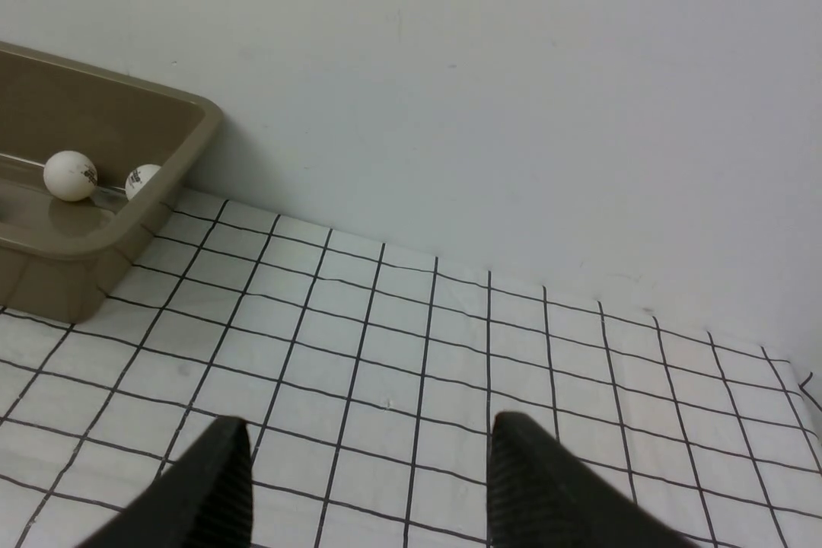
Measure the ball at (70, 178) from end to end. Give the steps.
Actual size ≈ 3.9 cm
Edges: (70, 151), (70, 201)
Apparent size = 201 − 151 = 50 px
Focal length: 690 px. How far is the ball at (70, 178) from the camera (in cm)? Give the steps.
Distance = focal length × actual size ÷ apparent size = 690 × 3.9 ÷ 50 = 53.8 cm
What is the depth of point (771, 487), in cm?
47.0
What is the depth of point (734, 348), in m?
0.583
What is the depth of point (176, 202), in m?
0.590
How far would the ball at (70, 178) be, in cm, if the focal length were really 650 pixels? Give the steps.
Distance = focal length × actual size ÷ apparent size = 650 × 3.9 ÷ 50 = 50.7 cm
